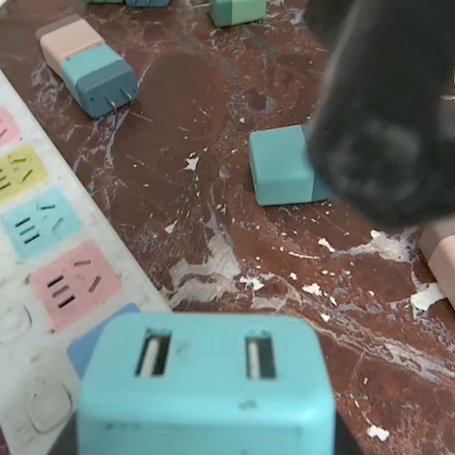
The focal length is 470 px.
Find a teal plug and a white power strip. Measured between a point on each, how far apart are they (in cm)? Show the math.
Teal plug: pixel (289, 182), depth ≈ 26.7 cm
White power strip: pixel (43, 272), depth ≈ 22.7 cm
Gap across the image ≈ 13.1 cm
Depth gap = 26.7 - 22.7 = 4.0 cm
Total distance = sqrt(gap across the image^2 + depth gap^2) = sqrt(13.1^2 + 4.0^2) = 13.7 cm
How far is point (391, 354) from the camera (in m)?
0.224
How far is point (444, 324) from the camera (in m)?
0.233
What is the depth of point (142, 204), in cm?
28.9
